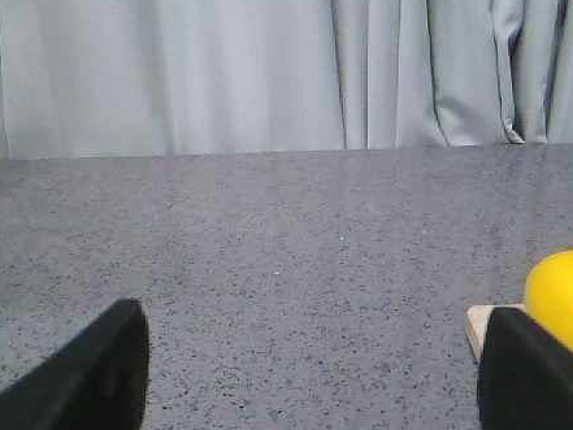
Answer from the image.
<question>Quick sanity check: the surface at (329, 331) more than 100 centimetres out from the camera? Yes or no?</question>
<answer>No</answer>
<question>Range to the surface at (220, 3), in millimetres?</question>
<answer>The camera is 657 millimetres from the surface at (220, 3).</answer>
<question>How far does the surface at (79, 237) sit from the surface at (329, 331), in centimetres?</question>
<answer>I get 25.3 centimetres.</answer>
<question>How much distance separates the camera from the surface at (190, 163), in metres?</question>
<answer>Around 0.706 metres.</answer>
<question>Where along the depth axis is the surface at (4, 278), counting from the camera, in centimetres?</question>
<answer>Roughly 51.8 centimetres from the viewpoint.</answer>
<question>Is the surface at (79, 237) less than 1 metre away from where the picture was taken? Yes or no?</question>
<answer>Yes</answer>
